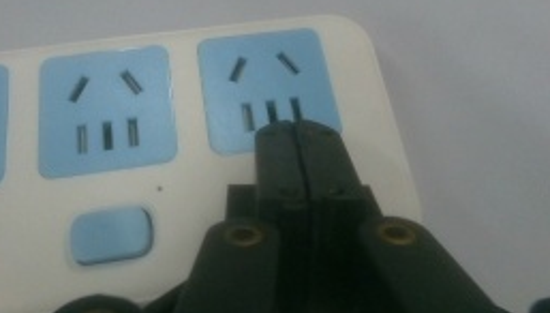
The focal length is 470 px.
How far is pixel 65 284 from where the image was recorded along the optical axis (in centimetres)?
10.5

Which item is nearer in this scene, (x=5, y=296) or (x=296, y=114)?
(x=5, y=296)

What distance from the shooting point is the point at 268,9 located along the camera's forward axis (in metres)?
0.168

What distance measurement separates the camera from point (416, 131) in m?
0.158

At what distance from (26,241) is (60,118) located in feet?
0.102

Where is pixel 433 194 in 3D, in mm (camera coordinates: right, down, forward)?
(50, 12, 151)

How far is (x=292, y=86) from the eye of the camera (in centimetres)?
12.6

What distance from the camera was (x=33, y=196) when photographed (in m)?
0.110

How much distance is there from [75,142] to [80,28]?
6.3 cm

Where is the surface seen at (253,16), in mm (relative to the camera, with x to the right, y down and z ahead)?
(-8, -51, 167)

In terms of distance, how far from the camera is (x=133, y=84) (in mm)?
121

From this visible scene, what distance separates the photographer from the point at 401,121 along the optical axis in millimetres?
159

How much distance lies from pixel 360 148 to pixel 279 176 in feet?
0.145

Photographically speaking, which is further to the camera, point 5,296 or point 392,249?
point 5,296

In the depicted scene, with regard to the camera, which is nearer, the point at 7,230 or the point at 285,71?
the point at 7,230

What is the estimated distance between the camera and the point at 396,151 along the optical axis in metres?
0.123

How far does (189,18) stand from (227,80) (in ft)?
0.173

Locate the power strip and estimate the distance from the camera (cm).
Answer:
[16,236], 10.7 cm
